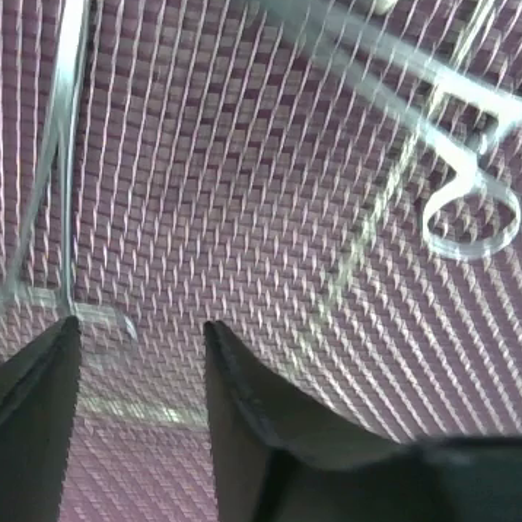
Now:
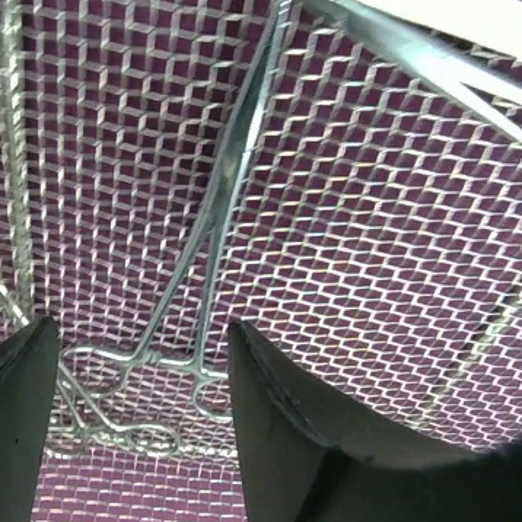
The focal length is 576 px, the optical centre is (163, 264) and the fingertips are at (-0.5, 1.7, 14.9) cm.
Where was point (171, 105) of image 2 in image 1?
[7, 13]
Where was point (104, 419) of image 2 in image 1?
out of view
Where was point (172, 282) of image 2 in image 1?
[30, 204]
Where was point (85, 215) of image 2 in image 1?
out of view
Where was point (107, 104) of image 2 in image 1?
out of view
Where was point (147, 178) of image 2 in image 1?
out of view
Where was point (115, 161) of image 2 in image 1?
out of view
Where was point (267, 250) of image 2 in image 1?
[118, 174]
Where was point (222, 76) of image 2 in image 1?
out of view
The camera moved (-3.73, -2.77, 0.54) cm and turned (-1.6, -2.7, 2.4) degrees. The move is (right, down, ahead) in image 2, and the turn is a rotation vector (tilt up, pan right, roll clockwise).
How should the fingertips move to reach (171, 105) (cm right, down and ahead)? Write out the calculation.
In image 1: (7, 13)
Lens distortion: small
With the camera's turn undone = (7, 13) rotated by (1.6, 2.7, -2.4) degrees = (23, 3)
Parallax in x = 23 − 171 = -148 px
Pixels from centre = 23 − 163 = -140 px
Depth = (focal length × move right − pixels from centre × move ahead) ÷ parallax = (576 × (-3.73) − (-140) × 0.54) ÷ (-148) = (-2148.48 − (-75.6)) ÷ (-148) = -2072.88 ÷ (-148) = 14.0 cm
Right of the camera = (x − centre x) × depth ÷ focal length = (171 − 163) × 14.0 ÷ 576 = 0.2 cm
Down from the camera = (y − centre y) × depth ÷ focal length = (105 − 264) × 14.0 ÷ 576 = -3.9 cm
Offset = (right, down, depth) − fingertips = (0.2, -3.9, 14.0) − (-0.5, 1.7, 14.9) = (0.7, -5.6, -0.9) cm
Is that point where the fingertips would close? no
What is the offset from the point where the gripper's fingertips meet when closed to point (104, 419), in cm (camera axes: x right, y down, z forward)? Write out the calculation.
In image 1: out of view, so can't triangulate
Depth ≈ 23.9 cm
Right of the camera = (x − centre x) × depth ÷ focal length = (104 − 163) × 23.9 ÷ 576 = -2.4 cm
Down from the camera = (y − centre y) × depth ÷ focal length = (419 − 264) × 23.9 ÷ 576 = 6.4 cm
Offset = (right, down, depth) − fingertips = (-2.4, 6.4, 23.9) − (-0.5, 1.7, 14.9) = (-1.9, 4.7, 9.0) cm
Is that point where the fingertips would close? no
